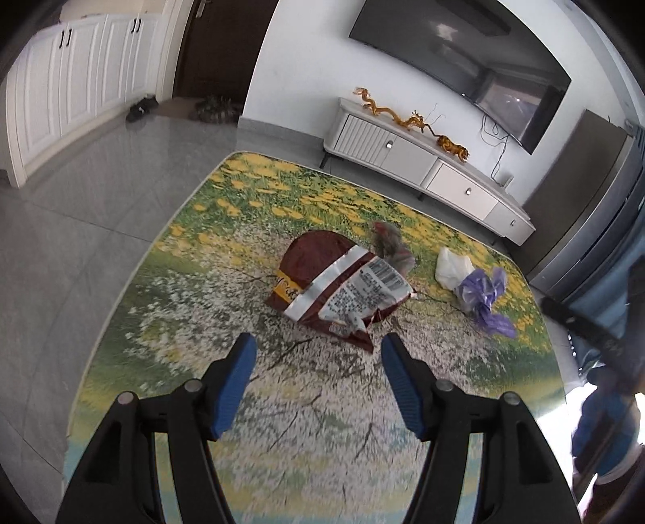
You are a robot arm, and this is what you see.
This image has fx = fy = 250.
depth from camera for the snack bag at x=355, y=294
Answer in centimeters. 18.7
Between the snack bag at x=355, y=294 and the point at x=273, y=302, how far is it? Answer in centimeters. 6.5
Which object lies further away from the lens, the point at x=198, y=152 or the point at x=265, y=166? point at x=198, y=152
